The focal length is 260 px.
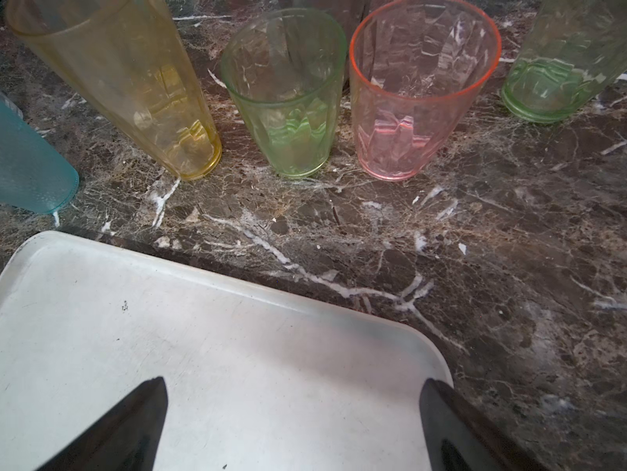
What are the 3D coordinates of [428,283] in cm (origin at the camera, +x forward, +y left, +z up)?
(20.6, -8.6, -3.4)

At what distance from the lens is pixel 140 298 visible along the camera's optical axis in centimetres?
21.3

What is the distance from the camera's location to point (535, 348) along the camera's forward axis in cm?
18.7

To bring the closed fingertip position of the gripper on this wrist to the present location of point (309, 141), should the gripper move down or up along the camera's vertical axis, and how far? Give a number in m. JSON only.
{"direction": "up", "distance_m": 0.119}

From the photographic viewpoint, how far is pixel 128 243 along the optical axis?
9.36 inches

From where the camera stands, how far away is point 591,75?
0.209 metres

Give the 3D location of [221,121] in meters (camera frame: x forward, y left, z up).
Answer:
(0.283, 0.100, 0.115)

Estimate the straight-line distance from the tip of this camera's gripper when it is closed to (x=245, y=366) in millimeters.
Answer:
112

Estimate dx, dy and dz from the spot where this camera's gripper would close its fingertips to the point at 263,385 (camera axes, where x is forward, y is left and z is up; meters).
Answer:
(0.092, 0.027, -0.047)

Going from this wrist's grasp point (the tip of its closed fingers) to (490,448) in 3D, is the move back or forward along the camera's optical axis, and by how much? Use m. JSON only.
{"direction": "back", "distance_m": 0.028}

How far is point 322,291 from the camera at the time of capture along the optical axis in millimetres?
209

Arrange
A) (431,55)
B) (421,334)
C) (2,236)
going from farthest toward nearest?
(2,236) > (431,55) > (421,334)

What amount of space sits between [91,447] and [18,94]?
499mm

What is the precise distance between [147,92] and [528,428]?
0.315 meters

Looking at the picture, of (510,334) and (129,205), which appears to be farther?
(129,205)

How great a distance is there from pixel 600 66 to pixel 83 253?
1.413 ft

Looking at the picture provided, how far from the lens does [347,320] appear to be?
0.191 m

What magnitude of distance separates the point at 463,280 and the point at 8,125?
383 mm

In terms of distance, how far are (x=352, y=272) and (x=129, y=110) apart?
0.634ft

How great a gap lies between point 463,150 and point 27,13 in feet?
1.036

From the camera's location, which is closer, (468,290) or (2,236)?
(468,290)

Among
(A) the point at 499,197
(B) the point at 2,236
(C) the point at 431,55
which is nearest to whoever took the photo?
(C) the point at 431,55

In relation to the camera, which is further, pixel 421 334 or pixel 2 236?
pixel 2 236

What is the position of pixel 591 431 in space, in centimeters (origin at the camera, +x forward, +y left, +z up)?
(16.9, -16.5, -10.9)

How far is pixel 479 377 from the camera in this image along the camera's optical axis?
0.598 feet

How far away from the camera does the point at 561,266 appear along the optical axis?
20.5 centimetres

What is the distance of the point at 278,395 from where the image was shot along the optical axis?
0.595ft
